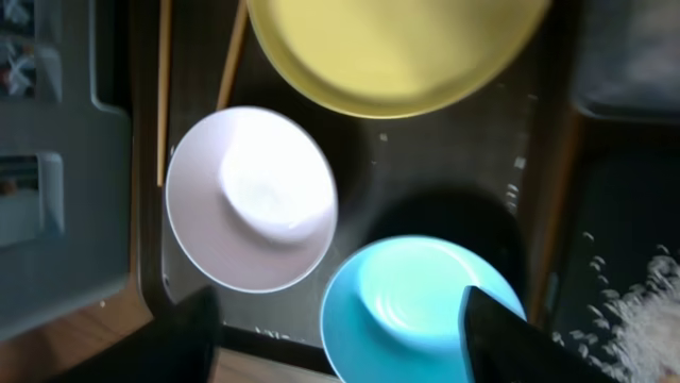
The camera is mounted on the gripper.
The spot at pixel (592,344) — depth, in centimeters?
about 22.4 centimeters

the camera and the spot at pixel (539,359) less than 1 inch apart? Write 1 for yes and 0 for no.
0

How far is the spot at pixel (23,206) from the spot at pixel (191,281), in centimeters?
about 12.6 centimeters

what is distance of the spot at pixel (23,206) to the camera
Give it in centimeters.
about 22.9 centimeters

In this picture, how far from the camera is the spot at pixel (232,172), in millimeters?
about 259 millimeters

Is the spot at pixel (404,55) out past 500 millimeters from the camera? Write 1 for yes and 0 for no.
0

